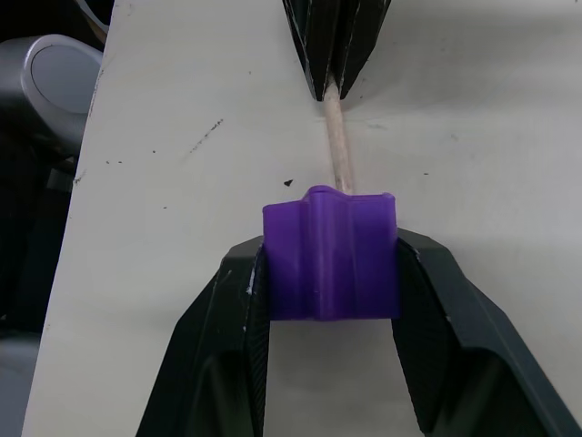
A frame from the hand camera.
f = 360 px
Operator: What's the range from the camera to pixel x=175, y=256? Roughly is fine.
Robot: 0.11 m
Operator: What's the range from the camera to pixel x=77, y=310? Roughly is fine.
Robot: 0.11 m
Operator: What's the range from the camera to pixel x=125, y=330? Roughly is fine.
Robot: 0.10 m
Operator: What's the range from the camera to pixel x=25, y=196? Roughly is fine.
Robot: 0.27 m
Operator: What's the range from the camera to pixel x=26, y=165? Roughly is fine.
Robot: 0.27 m
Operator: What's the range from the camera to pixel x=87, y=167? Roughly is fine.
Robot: 0.12 m
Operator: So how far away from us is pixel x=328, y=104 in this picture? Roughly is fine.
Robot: 0.11 m
